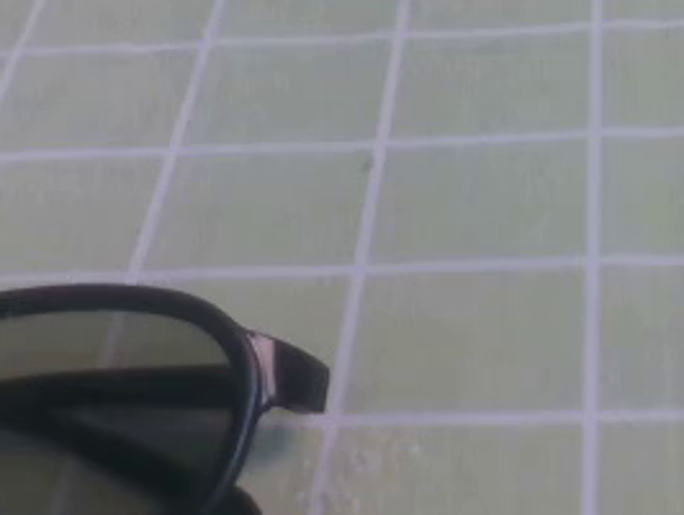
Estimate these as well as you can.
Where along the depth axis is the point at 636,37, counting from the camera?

Somewhere near 15.5 inches.

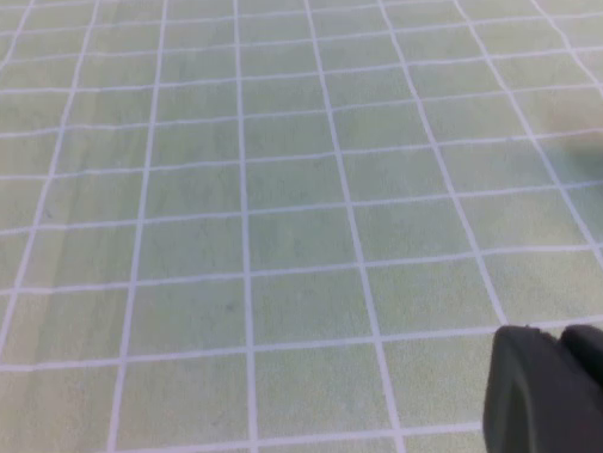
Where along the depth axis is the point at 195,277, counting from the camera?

Somewhere near 12.3 inches.

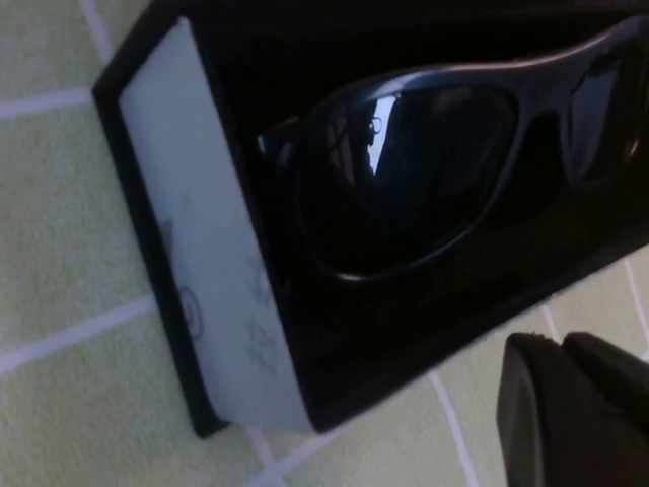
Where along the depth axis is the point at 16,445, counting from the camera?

Somewhere near 4.2 inches.

